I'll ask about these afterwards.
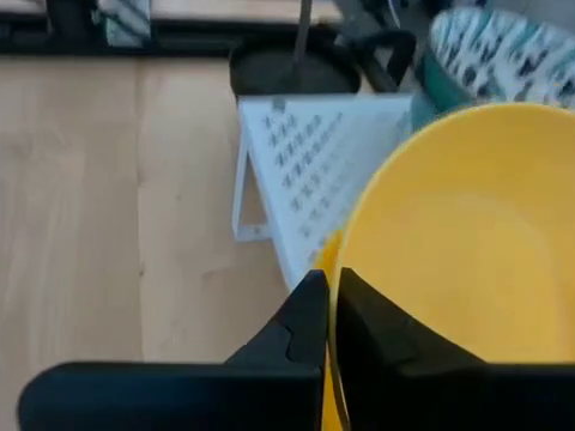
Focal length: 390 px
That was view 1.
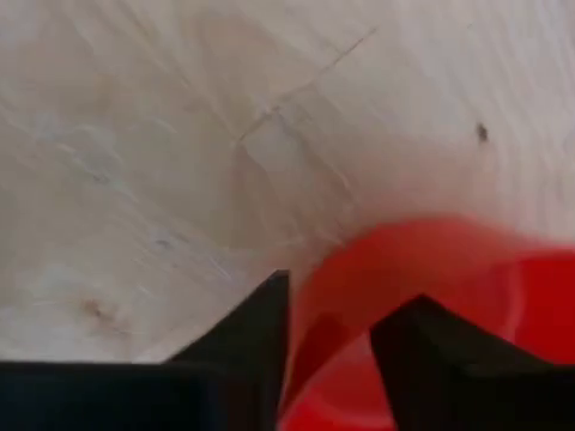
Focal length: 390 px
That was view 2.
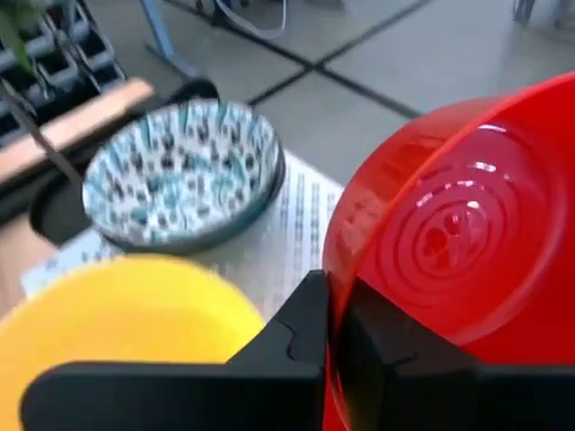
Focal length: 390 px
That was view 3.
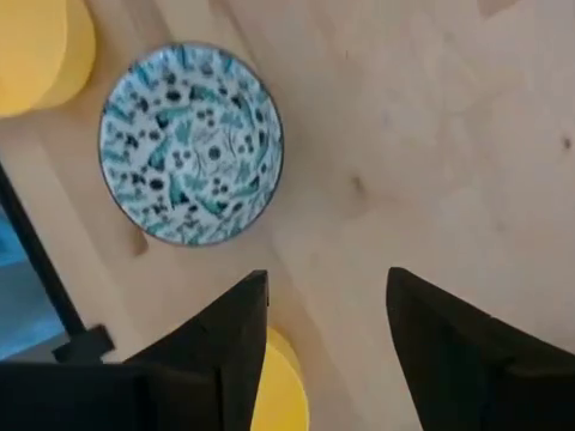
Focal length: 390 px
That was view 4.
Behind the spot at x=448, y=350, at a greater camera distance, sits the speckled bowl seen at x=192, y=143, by 20.9 centimeters.
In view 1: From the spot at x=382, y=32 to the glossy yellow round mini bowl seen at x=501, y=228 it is 48.5 centimeters.
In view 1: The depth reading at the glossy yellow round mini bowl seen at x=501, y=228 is 14.4 centimeters.
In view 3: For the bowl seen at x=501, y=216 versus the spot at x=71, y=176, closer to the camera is the bowl seen at x=501, y=216.
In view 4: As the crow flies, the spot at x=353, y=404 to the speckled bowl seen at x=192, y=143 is 22.9 centimeters.
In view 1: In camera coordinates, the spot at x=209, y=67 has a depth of 50.1 centimeters.
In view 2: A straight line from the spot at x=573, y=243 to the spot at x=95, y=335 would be 18.7 centimeters long.
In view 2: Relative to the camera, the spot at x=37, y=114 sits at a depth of 9.7 centimeters.
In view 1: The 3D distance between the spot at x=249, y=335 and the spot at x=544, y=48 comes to 26.6 centimeters.
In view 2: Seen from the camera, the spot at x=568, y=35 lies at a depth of 11.9 centimeters.
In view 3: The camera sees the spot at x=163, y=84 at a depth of 229.4 centimeters.
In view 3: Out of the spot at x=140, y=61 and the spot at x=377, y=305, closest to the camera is the spot at x=377, y=305.
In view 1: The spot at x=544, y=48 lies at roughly 22.2 centimeters from the camera.
